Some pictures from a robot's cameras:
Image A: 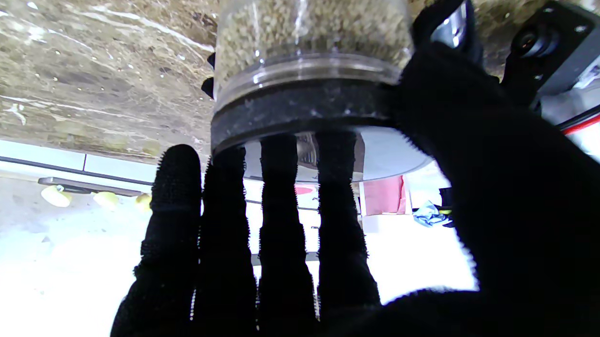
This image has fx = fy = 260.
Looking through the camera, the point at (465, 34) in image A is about 9.1cm away.
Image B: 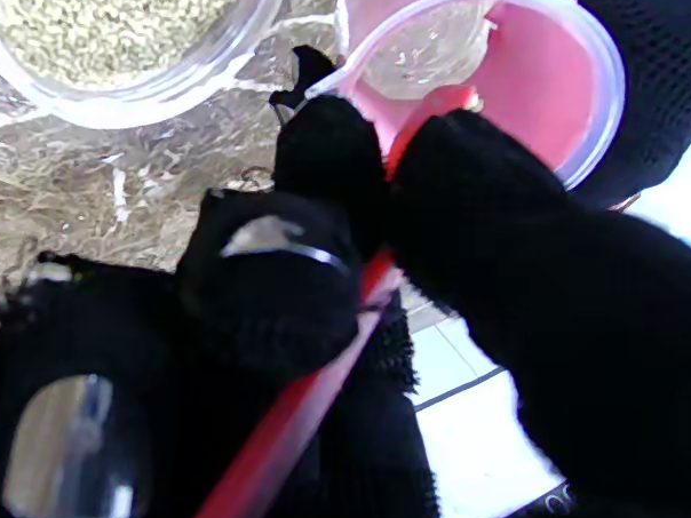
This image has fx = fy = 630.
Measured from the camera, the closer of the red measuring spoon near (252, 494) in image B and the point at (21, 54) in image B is the red measuring spoon near (252, 494) in image B.
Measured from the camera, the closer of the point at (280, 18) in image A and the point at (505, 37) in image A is the point at (280, 18) in image A.
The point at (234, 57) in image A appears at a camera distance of 8.3cm.
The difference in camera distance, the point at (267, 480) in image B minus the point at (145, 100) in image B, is -9.6cm.
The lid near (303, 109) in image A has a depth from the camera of 6.9cm.
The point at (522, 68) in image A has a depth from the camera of 16.2cm.
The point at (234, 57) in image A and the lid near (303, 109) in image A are 3.3cm apart.
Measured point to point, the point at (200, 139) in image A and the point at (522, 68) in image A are 34.4cm apart.
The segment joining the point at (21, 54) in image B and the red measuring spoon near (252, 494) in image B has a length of 12.3cm.
